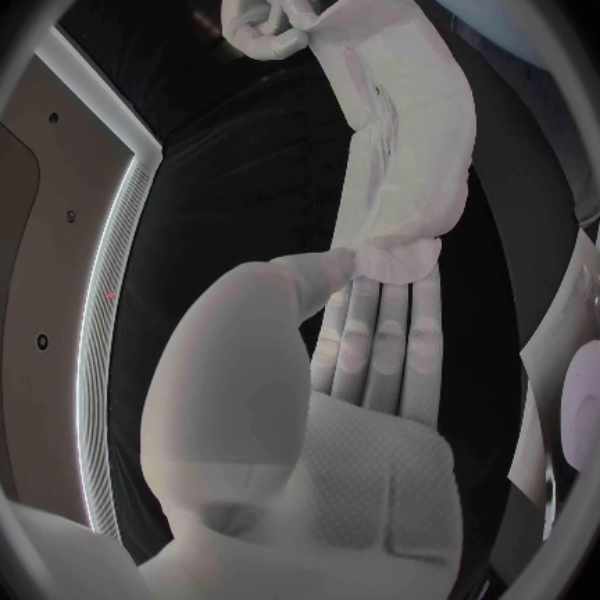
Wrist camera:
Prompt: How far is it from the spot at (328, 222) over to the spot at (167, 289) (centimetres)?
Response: About 75.9 cm, straight-line.

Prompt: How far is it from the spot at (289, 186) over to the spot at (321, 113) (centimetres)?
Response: About 33.1 cm, straight-line.

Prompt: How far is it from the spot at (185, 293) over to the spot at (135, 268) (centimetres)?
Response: About 59.6 cm, straight-line.

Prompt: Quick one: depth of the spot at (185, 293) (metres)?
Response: The depth is 0.722 m.

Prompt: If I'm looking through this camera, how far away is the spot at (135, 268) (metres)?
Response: Somewhere near 0.919 m.

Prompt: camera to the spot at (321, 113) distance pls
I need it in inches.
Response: The camera is 25.7 in from the spot at (321, 113).

